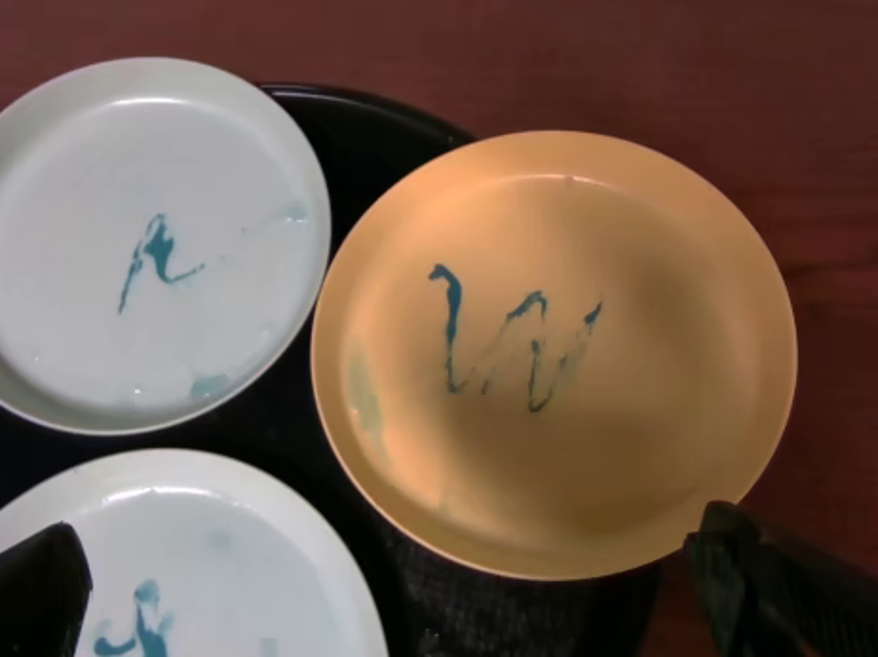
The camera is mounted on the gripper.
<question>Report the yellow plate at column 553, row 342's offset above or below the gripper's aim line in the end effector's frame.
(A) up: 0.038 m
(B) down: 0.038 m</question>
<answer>(B)</answer>
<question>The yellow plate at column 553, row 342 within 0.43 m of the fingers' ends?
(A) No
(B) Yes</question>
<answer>(B)</answer>
